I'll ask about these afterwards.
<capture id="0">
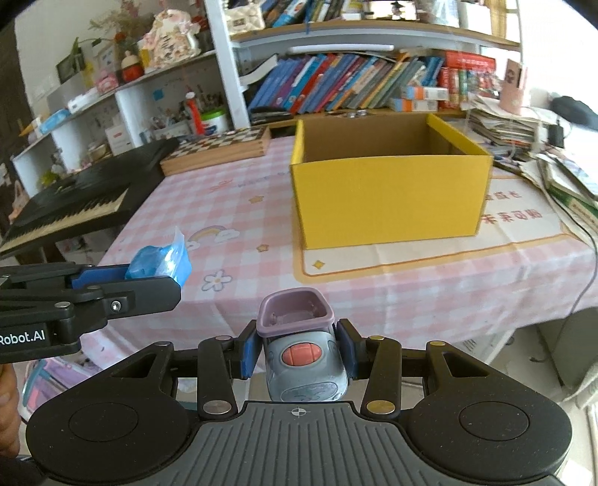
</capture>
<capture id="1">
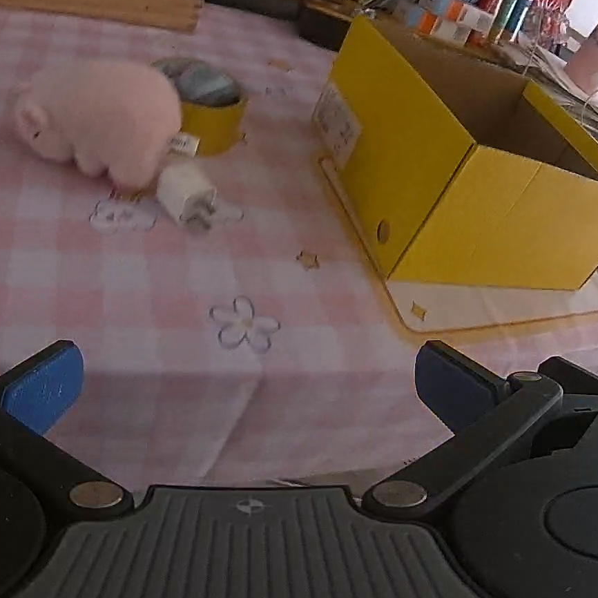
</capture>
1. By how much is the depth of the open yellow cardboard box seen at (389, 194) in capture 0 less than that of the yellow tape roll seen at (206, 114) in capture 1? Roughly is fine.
8 centimeters
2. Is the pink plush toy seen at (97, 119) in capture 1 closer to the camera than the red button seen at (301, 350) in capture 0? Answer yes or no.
No
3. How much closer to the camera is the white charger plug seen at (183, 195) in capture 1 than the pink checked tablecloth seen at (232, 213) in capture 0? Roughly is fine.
14 centimeters
